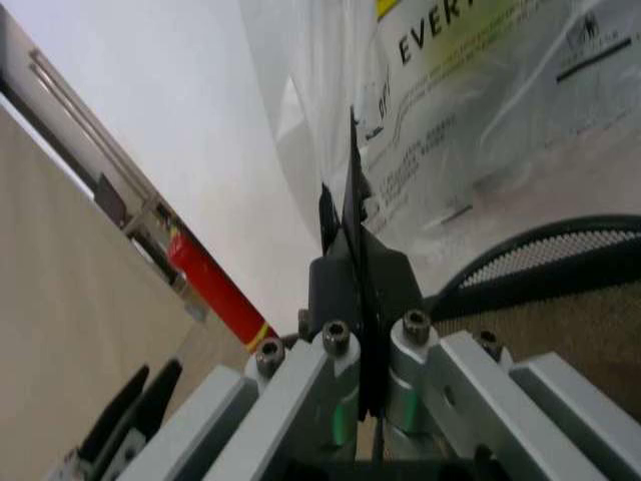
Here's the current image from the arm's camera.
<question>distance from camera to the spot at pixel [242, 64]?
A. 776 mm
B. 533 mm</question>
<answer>B.</answer>
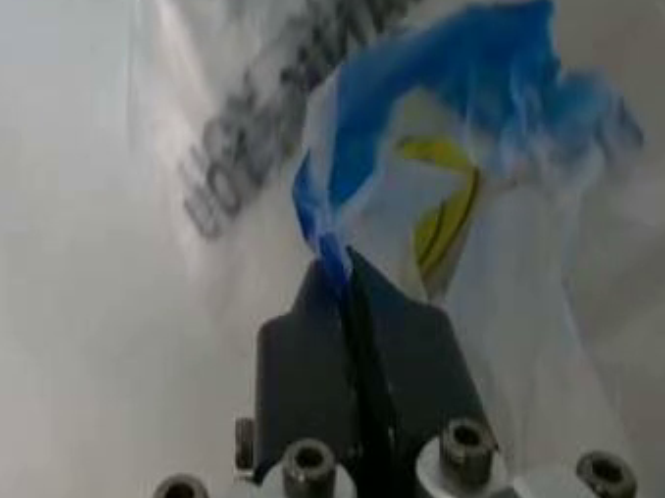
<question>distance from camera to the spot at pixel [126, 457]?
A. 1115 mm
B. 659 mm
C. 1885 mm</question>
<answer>B.</answer>
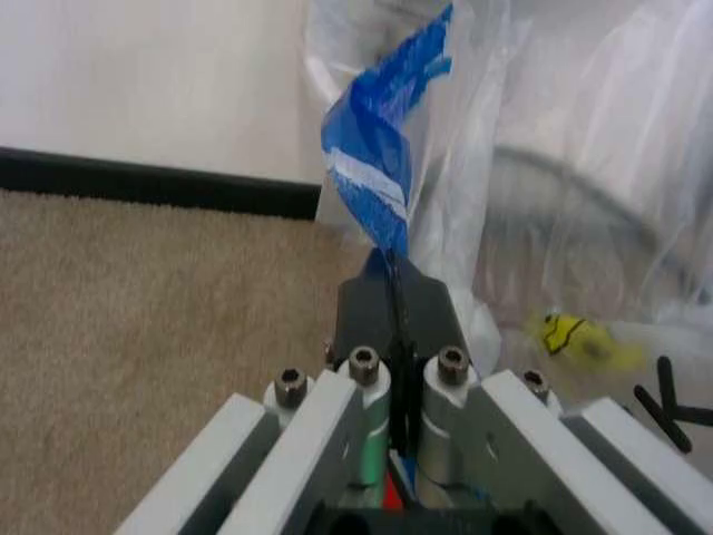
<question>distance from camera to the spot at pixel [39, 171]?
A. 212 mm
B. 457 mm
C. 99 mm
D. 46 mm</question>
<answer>B.</answer>
